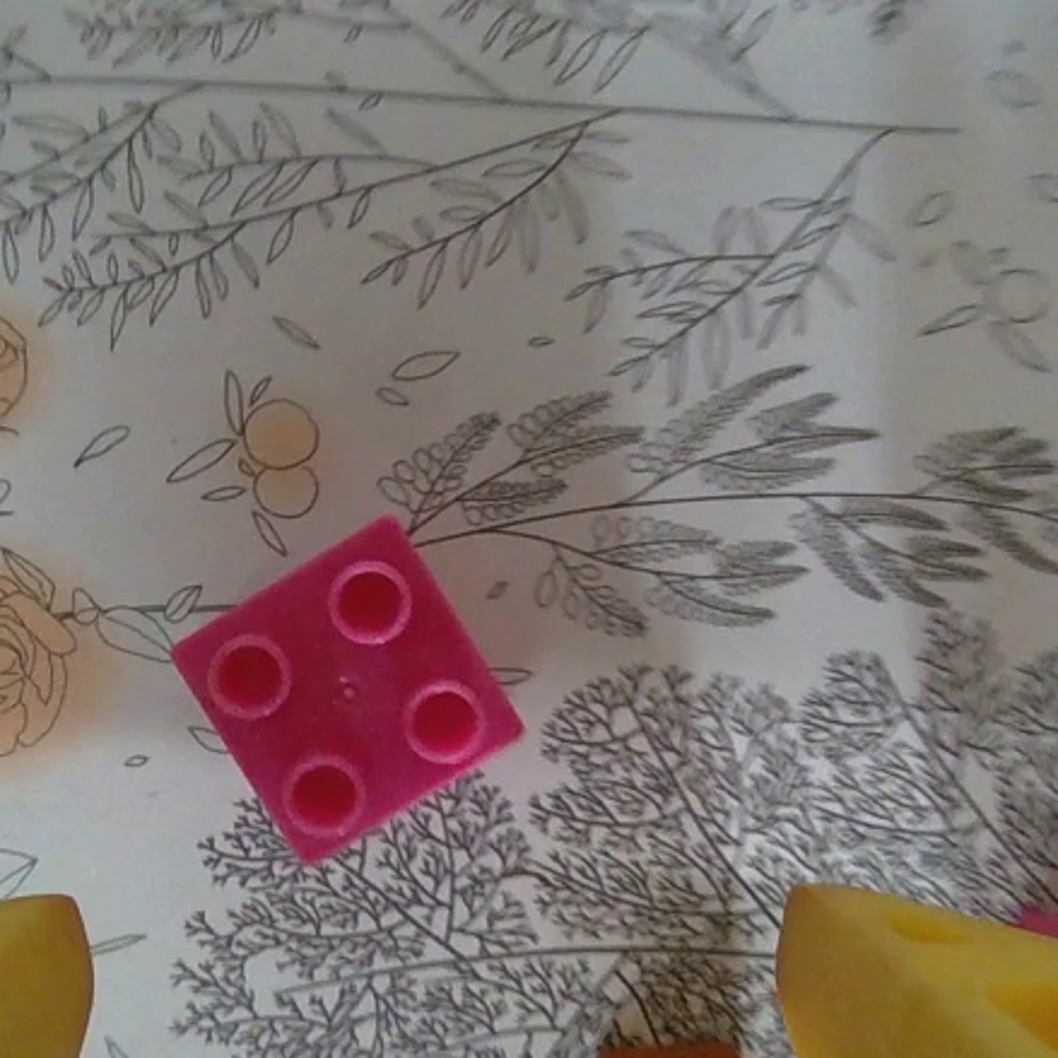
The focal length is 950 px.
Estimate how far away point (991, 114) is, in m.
0.134
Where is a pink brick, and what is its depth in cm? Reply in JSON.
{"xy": [345, 685], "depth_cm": 11.2}
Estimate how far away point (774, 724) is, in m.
0.134
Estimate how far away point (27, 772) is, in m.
0.130
